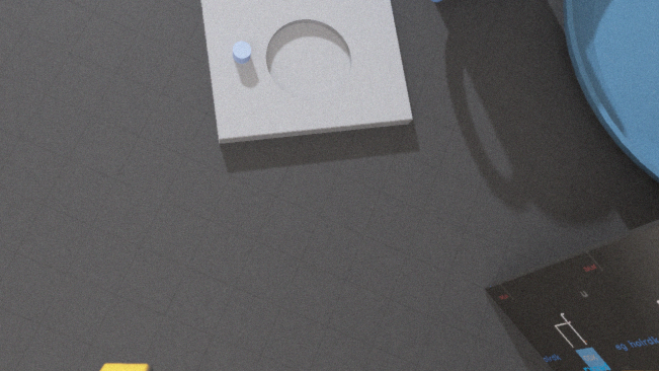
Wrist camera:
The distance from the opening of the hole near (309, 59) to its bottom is 0.5 cm.
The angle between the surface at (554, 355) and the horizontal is 75°.
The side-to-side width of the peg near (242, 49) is 1.1 cm.
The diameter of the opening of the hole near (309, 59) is 5.4 cm.
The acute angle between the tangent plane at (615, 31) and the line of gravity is 90°.
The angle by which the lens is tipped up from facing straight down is 15°.
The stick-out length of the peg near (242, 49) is 0.8 cm.
